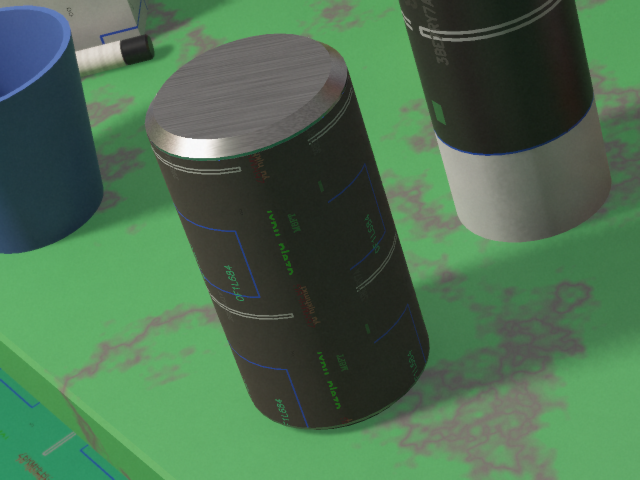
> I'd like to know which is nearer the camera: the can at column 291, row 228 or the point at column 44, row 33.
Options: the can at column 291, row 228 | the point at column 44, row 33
the can at column 291, row 228
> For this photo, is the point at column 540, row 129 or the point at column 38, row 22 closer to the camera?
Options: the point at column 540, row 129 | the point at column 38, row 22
the point at column 540, row 129
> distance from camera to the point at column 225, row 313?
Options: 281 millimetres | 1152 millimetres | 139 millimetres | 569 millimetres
569 millimetres
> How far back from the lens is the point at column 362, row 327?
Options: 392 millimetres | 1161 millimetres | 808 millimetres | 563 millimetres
563 millimetres
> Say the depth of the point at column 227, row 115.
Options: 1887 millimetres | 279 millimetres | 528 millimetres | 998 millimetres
528 millimetres
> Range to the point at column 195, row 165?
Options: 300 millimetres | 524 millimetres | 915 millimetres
524 millimetres
